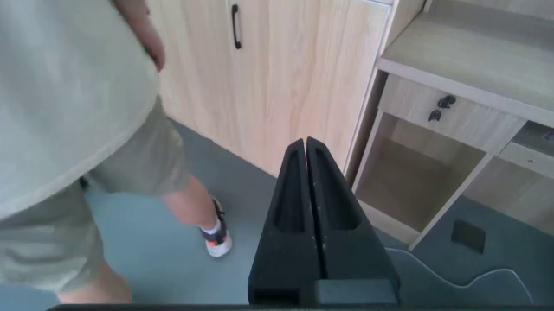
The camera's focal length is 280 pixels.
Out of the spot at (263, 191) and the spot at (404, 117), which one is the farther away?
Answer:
The spot at (263, 191)
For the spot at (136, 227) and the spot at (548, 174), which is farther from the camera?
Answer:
The spot at (136, 227)
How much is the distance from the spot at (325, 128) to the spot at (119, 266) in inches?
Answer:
31.7 inches
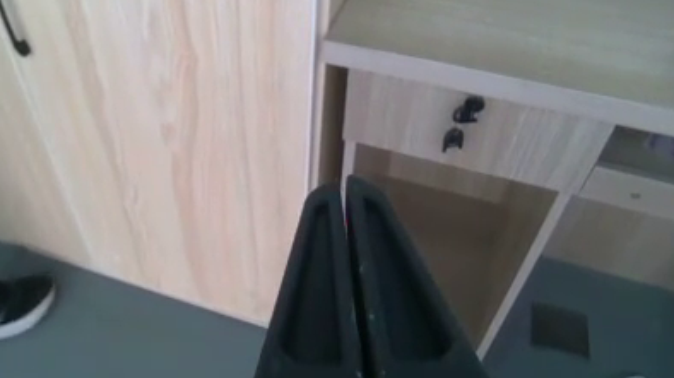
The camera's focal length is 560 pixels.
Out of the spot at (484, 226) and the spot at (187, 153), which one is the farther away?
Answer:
The spot at (484, 226)
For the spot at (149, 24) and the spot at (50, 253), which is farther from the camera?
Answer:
The spot at (50, 253)
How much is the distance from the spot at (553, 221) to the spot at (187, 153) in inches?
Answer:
18.1 inches
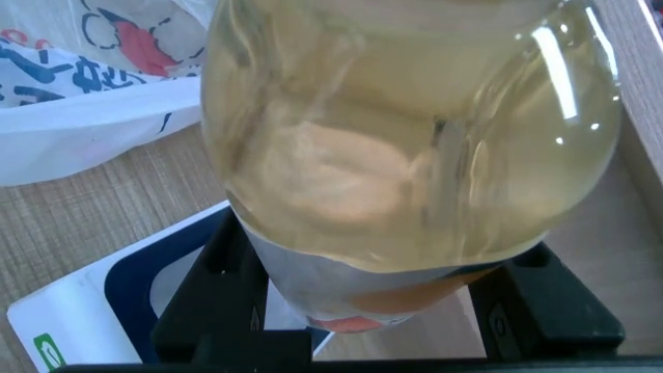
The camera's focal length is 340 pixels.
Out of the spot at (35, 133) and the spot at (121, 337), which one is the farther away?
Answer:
The spot at (121, 337)
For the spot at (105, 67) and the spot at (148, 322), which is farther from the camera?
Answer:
The spot at (105, 67)
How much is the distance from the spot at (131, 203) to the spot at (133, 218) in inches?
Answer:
0.4 inches
